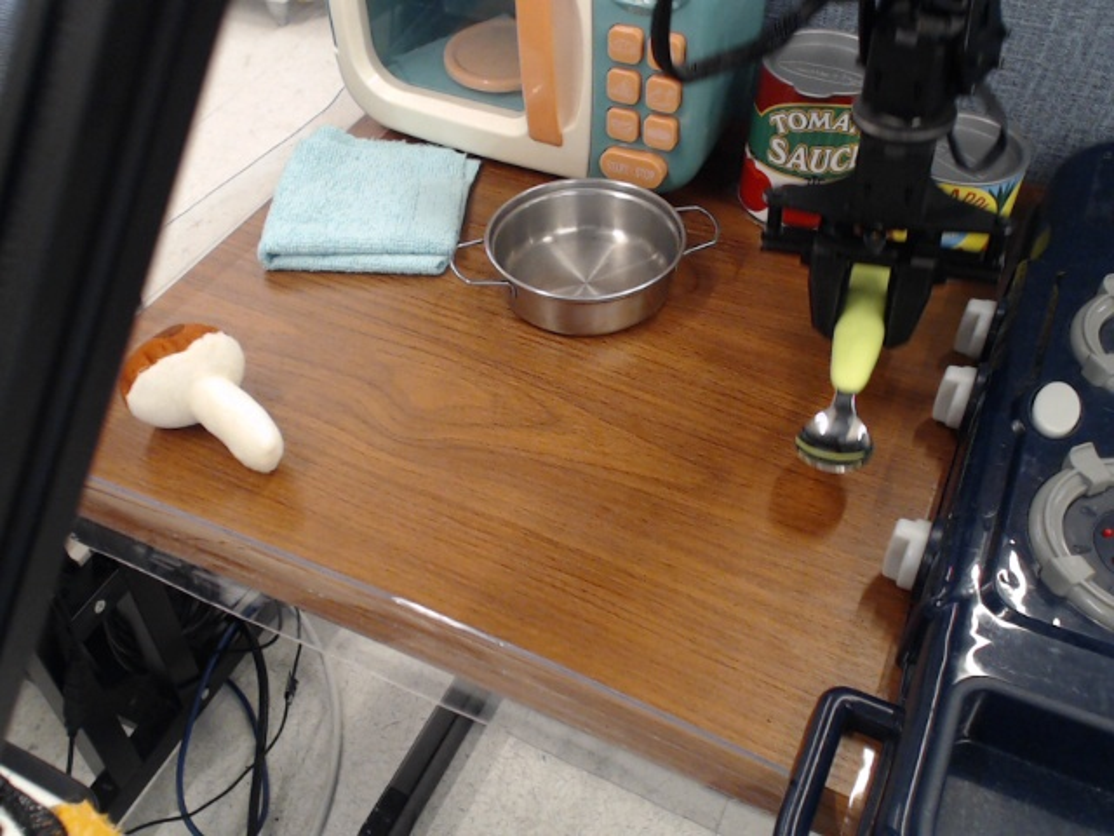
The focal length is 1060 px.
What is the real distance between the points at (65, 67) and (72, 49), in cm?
0.3
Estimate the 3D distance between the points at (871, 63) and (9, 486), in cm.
34.7
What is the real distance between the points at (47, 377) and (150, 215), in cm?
3.0
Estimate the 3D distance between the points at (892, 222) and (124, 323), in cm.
34.8
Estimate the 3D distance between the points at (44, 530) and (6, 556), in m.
0.007
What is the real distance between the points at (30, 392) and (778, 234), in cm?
36.4
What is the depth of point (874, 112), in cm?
41.6
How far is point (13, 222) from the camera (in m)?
0.16
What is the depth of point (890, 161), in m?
0.42
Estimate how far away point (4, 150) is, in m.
0.16
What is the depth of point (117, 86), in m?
0.15
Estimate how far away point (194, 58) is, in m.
0.16
